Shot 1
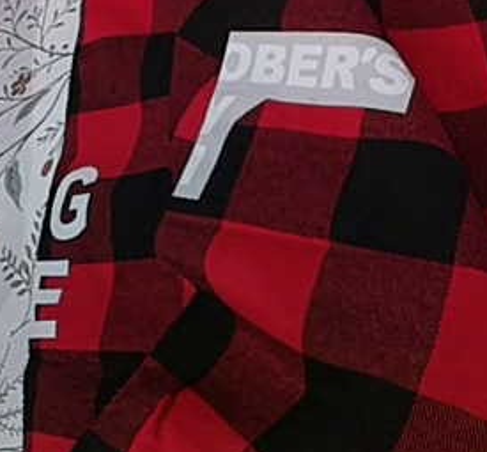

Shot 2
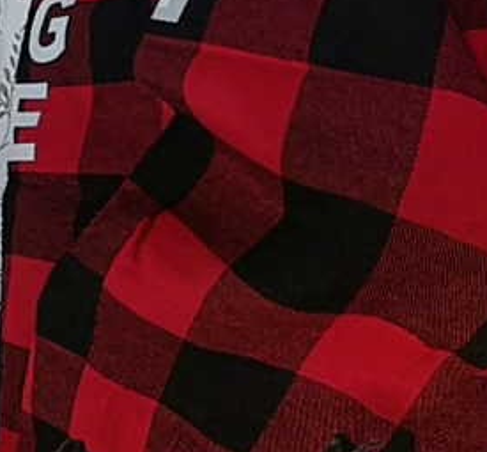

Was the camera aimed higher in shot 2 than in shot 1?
no
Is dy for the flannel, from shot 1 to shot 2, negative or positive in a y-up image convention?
positive
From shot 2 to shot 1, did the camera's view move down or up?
up
